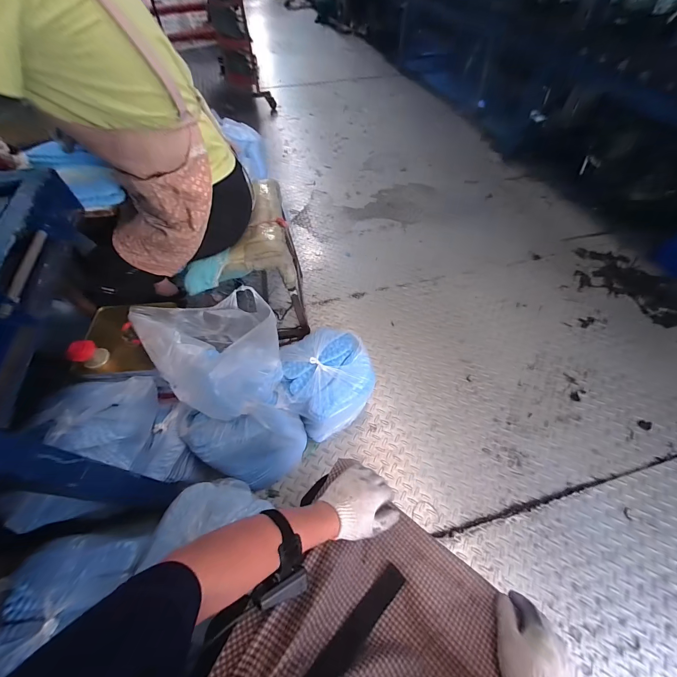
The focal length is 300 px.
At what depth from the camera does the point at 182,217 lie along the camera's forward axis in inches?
27.80

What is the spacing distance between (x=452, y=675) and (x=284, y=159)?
2552 millimetres

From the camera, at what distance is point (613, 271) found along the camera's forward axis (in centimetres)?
156.4

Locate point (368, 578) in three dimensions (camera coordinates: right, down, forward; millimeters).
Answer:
(46, 378, 472)

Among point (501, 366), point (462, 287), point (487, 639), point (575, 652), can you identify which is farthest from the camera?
point (462, 287)

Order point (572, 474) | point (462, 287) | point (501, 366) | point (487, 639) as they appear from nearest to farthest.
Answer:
point (487, 639) → point (572, 474) → point (501, 366) → point (462, 287)

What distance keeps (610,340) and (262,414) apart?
147.4 centimetres

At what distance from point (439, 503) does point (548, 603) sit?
344 millimetres

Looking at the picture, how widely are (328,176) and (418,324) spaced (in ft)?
4.489

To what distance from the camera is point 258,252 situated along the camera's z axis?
2.670ft

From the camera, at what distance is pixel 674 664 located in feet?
2.485

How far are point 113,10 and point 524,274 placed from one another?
1.651 m

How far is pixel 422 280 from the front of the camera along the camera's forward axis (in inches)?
57.44

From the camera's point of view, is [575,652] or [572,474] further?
[572,474]

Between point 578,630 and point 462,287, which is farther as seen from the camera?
point 462,287

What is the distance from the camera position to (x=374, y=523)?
48.1 cm

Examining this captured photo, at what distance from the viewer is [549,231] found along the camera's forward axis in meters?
1.744

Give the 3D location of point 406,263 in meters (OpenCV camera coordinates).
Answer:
(0.349, -0.383, 1.539)

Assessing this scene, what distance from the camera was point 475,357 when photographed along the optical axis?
122.7 centimetres

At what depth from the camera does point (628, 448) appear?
104.7cm

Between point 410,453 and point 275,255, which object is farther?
point 410,453

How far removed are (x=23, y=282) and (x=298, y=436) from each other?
0.714 metres

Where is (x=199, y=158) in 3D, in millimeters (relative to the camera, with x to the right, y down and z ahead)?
(-304, -393, 656)
